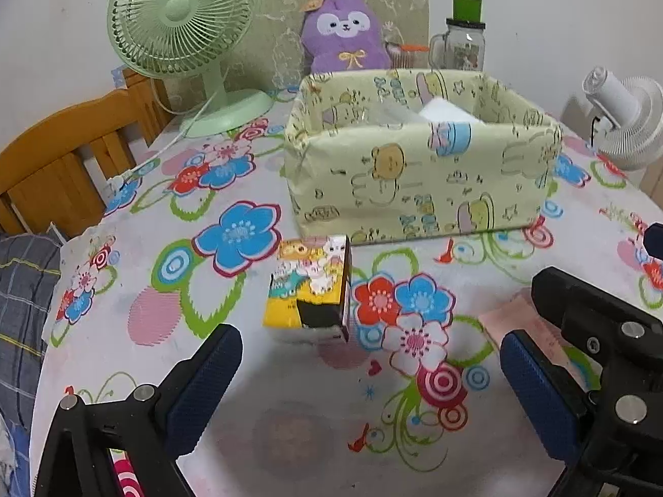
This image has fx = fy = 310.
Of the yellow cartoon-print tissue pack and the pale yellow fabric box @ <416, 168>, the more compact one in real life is the yellow cartoon-print tissue pack.
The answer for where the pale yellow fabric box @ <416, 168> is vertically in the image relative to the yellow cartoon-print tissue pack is up.
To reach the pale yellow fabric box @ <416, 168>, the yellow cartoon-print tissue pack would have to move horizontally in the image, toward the right.
